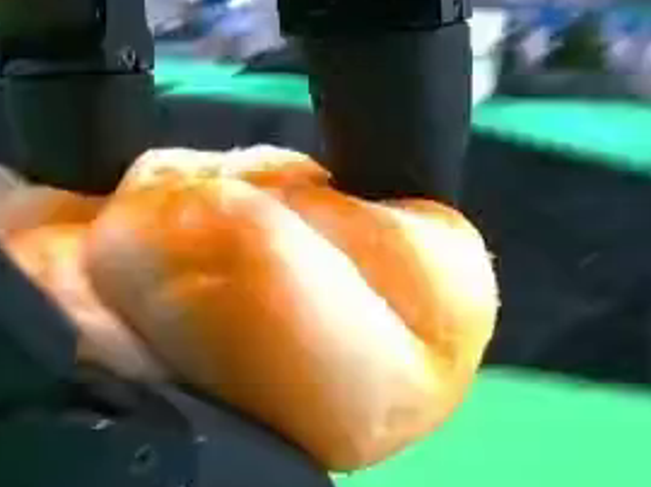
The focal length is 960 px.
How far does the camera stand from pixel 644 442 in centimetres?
36.1

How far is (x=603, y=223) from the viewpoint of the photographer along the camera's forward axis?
0.77 metres

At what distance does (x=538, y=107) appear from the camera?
94.3cm

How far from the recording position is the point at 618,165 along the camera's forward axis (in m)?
0.76

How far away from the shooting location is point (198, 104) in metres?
0.81

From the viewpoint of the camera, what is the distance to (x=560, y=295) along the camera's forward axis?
30.98 inches

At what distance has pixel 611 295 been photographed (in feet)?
2.56

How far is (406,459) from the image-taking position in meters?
0.33

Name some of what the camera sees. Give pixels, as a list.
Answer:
- bread [264, 300]
